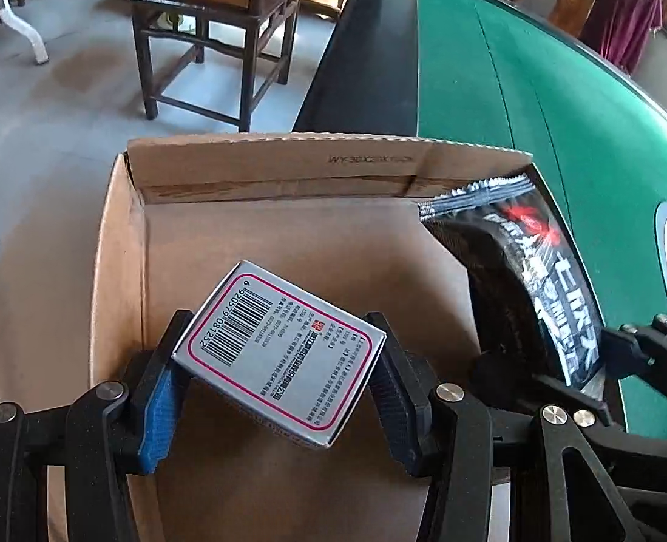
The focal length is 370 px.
Question: Estimate the distance from the camera to the spot at <300, 142>. [centimeters] Number only.
Answer: 12.8

Question: Farther one, the barcode at <236, 328> or the green table at <525, 79>?
Answer: green table

Question: How far back from the lens is the spot at <83, 428>, in centimeters? Number only.
Answer: 5.8

